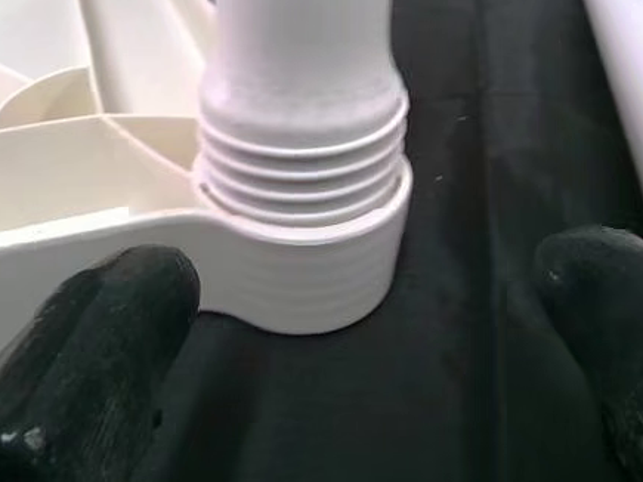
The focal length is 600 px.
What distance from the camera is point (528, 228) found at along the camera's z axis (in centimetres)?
18.4

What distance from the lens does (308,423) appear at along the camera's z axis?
0.143 metres

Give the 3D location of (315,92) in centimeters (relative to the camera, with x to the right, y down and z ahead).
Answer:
(-0.1, -3.0, 11.8)

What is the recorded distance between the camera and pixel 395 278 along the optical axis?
6.82 inches

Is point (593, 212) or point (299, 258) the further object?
point (593, 212)

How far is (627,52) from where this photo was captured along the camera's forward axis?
0.745 feet

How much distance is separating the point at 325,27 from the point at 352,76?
1.2 centimetres

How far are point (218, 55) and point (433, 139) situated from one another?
0.124 m

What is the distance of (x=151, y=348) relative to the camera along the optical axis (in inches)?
3.15

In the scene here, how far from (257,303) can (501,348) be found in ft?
0.205

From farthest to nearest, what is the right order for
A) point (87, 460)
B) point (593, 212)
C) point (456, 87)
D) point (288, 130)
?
point (456, 87)
point (593, 212)
point (288, 130)
point (87, 460)

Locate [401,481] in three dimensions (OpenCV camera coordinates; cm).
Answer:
(1.7, 5.2, 13.3)

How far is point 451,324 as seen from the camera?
16.0 cm

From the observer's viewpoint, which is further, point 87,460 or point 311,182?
point 311,182

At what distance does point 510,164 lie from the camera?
210 millimetres

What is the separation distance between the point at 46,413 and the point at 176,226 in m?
0.077

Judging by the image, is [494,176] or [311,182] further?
[494,176]

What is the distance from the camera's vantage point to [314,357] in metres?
0.154

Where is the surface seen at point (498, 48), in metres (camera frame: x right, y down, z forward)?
(0.090, -0.098, 0.296)

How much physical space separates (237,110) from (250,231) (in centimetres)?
2.7

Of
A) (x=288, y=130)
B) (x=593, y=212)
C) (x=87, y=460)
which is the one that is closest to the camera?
(x=87, y=460)

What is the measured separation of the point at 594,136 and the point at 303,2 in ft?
0.526

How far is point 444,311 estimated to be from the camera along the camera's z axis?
16.4 centimetres
